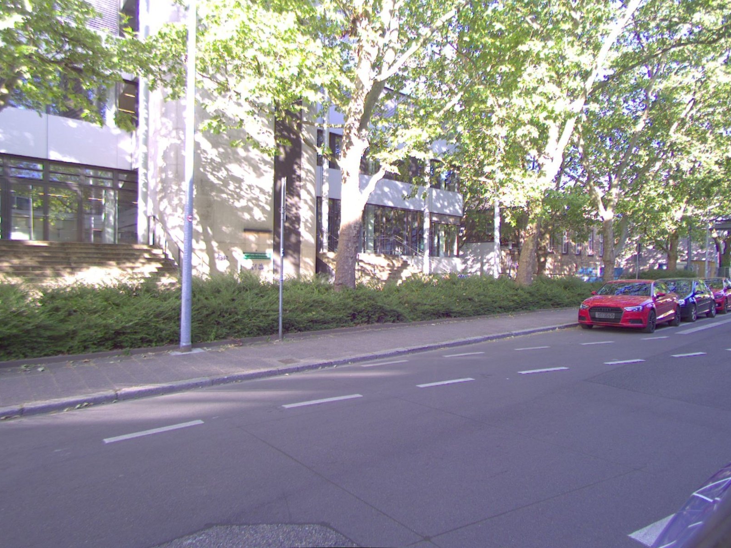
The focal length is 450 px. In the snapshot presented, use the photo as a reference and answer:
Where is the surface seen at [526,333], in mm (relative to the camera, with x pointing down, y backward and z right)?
(1493, -12030, 4159)

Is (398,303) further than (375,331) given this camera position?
Yes

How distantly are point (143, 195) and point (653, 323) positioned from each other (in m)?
16.4

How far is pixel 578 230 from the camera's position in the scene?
4822cm

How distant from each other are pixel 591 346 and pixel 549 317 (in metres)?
5.48

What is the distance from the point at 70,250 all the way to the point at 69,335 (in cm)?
805

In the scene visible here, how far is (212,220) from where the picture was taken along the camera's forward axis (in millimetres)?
16608

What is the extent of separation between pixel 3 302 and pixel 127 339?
1941 mm

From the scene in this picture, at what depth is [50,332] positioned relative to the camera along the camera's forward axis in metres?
6.76

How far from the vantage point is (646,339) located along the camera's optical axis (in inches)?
429

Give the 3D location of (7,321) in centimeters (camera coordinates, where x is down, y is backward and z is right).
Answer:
(68, -650, -532)

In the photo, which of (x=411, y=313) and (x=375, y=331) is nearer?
(x=375, y=331)

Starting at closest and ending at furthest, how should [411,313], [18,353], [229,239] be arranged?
[18,353] < [411,313] < [229,239]

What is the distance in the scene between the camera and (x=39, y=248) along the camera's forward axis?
43.8 ft

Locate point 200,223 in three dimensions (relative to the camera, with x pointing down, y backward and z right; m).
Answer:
(-1.80, -16.35, -6.05)

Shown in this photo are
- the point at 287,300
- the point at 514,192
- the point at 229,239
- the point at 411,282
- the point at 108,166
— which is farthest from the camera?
the point at 108,166

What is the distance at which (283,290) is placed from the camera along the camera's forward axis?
9276 mm

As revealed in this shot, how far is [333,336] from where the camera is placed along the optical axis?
9.72 metres

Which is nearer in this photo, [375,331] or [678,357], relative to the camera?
[678,357]

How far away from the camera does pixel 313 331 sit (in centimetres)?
992

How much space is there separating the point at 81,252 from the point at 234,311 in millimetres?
7899

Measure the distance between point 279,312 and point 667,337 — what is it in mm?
9124

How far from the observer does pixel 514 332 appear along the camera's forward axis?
11.8 metres
